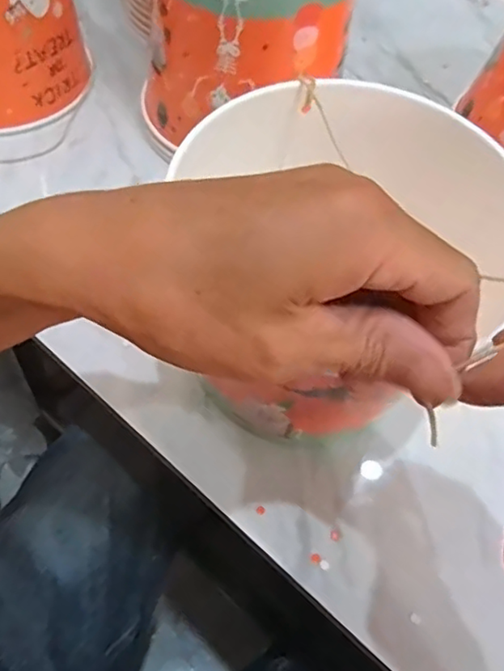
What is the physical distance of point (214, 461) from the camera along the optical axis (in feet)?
1.11

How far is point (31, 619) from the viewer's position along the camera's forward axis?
0.40 metres

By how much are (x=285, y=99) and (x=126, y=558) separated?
350mm

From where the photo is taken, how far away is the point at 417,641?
30.4cm

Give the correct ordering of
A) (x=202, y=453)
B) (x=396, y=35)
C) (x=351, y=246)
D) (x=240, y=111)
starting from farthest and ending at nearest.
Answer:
(x=396, y=35)
(x=202, y=453)
(x=240, y=111)
(x=351, y=246)

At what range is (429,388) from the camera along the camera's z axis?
194 mm

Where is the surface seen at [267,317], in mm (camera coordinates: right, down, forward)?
(4, -5, 175)

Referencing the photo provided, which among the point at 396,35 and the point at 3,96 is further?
the point at 396,35

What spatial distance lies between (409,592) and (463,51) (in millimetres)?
505

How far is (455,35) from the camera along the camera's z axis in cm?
60.5

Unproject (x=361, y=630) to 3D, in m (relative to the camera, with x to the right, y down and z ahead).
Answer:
(0.053, 0.150, 0.304)

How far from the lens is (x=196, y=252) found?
0.17 metres

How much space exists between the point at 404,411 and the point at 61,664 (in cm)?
30.3

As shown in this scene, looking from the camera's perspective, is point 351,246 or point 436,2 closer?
point 351,246

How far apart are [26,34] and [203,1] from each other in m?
0.15

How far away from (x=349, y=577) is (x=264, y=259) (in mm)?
214

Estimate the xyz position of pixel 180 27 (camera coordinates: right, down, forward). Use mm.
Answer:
(-50, -205, 388)

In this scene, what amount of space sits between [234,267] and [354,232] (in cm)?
3.5

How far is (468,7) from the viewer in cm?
63.0

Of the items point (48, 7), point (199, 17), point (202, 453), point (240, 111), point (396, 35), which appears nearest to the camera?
point (240, 111)

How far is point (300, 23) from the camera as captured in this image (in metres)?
0.38

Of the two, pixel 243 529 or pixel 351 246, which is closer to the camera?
pixel 351 246

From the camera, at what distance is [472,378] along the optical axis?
191 mm
